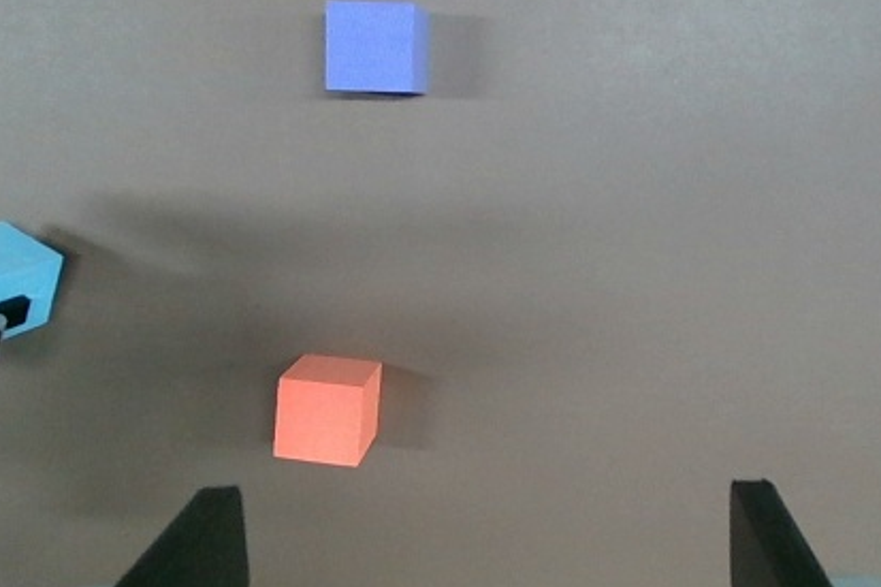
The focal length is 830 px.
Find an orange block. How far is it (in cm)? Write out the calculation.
Position in the image: (327, 395)
Edges: (321, 463), (333, 357)
Apparent size = √((333 − 321)² + (463 − 357)²) = 107 px
True size ≈ 7.8 cm
Distance from the camera = focal length × true size / apparent size = 830 × 7.8 / 107 = 60.5 cm
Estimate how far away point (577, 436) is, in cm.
64.1
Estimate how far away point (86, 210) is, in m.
0.637
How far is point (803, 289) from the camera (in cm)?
61.8
